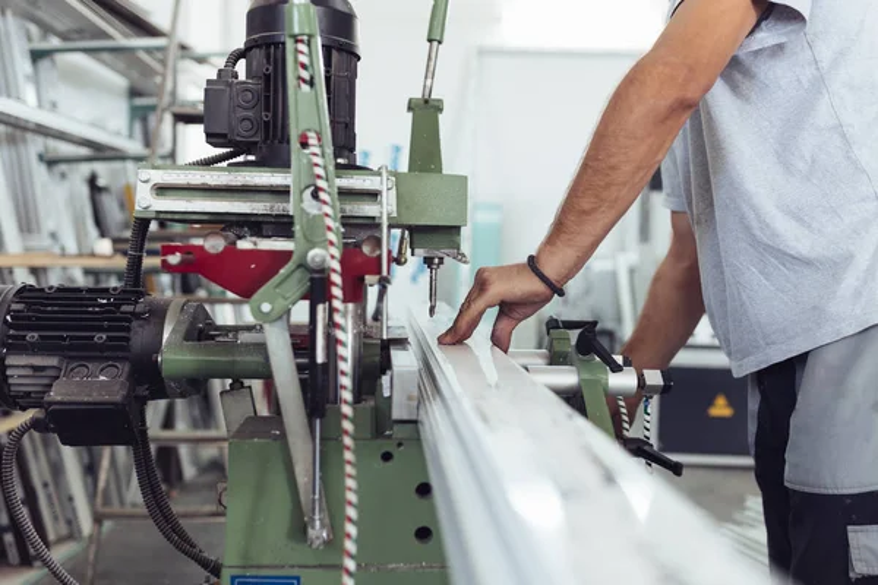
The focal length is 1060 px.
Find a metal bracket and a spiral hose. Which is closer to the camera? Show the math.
Metal bracket: at (250, 182), depth ≈ 148.3 cm
Spiral hose: at (160, 515), depth ≈ 169.8 cm
Depths: 148.3 < 169.8
Closer to the camera: metal bracket
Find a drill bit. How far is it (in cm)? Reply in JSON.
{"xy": [433, 280], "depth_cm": 171.9}
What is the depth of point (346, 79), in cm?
162.7
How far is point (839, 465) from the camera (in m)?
1.573
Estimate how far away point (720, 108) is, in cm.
164.4
